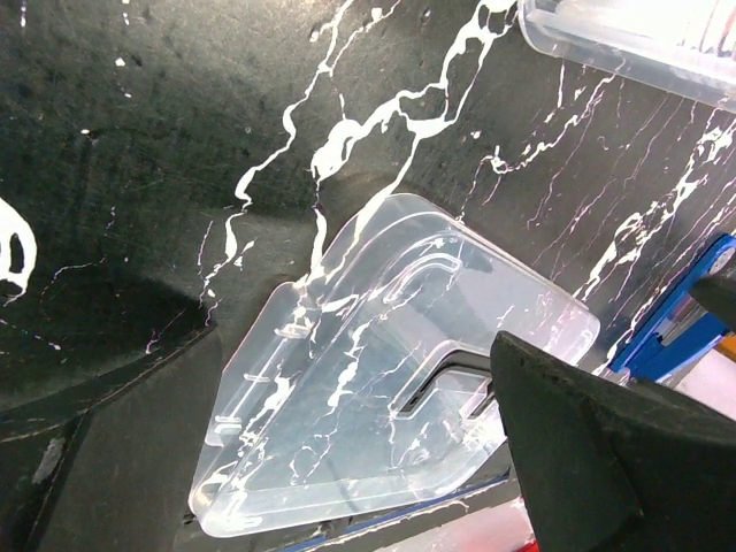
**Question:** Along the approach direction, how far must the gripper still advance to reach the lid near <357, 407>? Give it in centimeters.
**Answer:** 1.8 centimeters

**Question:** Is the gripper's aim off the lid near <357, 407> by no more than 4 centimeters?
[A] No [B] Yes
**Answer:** [A]

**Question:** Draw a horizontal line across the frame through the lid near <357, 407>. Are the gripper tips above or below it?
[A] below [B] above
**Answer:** [B]

